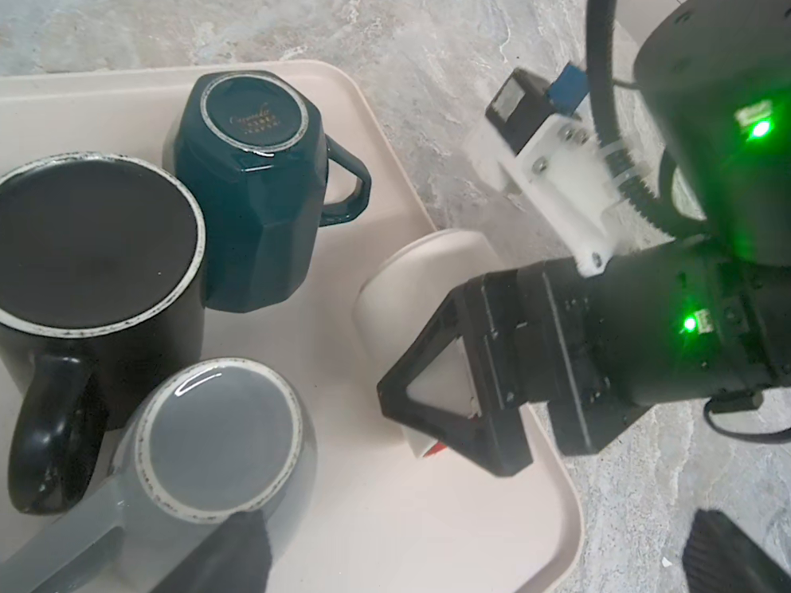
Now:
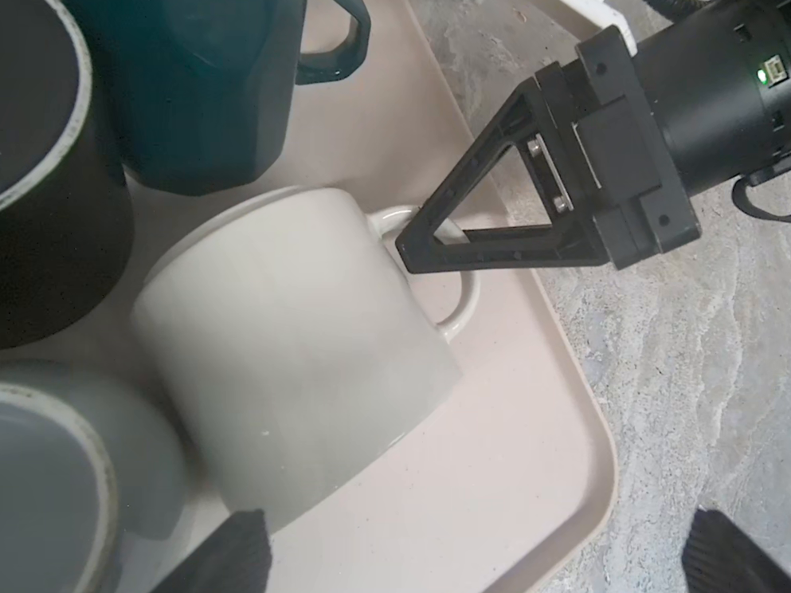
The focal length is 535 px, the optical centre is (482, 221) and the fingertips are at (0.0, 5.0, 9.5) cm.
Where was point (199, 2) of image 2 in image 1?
[262, 183]
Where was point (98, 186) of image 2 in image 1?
[197, 302]
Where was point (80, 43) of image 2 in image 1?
[199, 215]
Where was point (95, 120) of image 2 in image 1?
[204, 260]
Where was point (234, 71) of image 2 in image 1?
[281, 222]
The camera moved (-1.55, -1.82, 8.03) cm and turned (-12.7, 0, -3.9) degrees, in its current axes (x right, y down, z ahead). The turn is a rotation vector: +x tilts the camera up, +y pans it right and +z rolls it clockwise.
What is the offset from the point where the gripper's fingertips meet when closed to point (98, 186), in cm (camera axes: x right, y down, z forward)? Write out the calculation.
In image 1: (197, 302)
Lens distortion: small
Without the rotation = (197, 302) rotated by (12.7, 0, 3.9) degrees = (198, 163)
Shift in x = 198 − 98 = 100 px
Pixels from centre = 198 − 482 = -284 px
Depth = (focal length × move right − pixels from centre × move ahead) / shift = (535 × (-1.55) − (-284) × 8.03) / 100 = (-829.25 − (-2280.52)) / 100 = 1451.27 / 100 = 14.5 cm
Right of the camera = (x − centre x) × depth / focal length = (98 − 482) × 14.5 / 535 = -10.4 cm
Down from the camera = (y − centre y) × depth / focal length = (186 − 221) × 14.5 / 535 = -0.9 cm
Offset = (right, down, depth) − fingertips = (-10.4, -0.9, 14.5) − (0.0, 5.0, 9.5) = (-10.4, -5.9, 5.0) cm
Between the fingers? no
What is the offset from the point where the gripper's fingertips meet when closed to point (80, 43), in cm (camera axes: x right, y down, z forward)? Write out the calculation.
In image 1: (199, 215)
Lens distortion: small
Without the rotation = (199, 215) rotated by (12.7, 0, 3.9) degrees = (195, 74)
Shift in x = 195 − 80 = 115 px
Pixels from centre = 195 − 482 = -287 px
Depth = (focal length × move right − pixels from centre × move ahead) / shift = (535 × (-1.55) − (-287) × 8.03) / 115 = (-829.25 − (-2304.61)) / 115 = 1475.36 / 115 = 12.8 cm
Right of the camera ≈ -9.6 cm
Down from the camera ≈ -4.0 cm
Offset = (right, down, depth) − fingertips = (-9.6, -4.0, 12.8) − (0.0, 5.0, 9.5) = (-9.6, -9.0, 3.3) cm
Between the fingers? no
